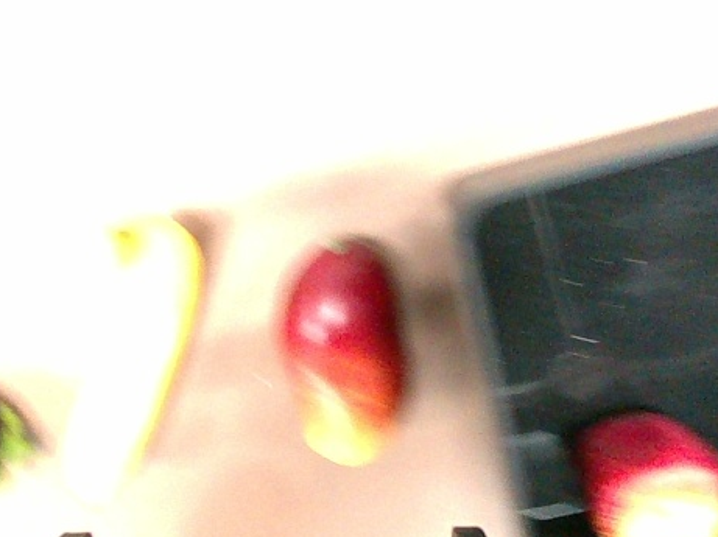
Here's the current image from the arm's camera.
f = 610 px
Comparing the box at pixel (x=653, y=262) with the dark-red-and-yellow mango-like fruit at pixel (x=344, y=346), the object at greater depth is the box.
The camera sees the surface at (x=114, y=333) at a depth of 30.6 cm.
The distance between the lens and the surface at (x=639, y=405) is 35.4 cm.
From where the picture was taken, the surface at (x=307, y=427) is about 31.3 cm away.
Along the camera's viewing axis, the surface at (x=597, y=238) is 32.5 cm out.
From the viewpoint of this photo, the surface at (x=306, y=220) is 32.3 cm away.
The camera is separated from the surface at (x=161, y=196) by 31.8 cm.
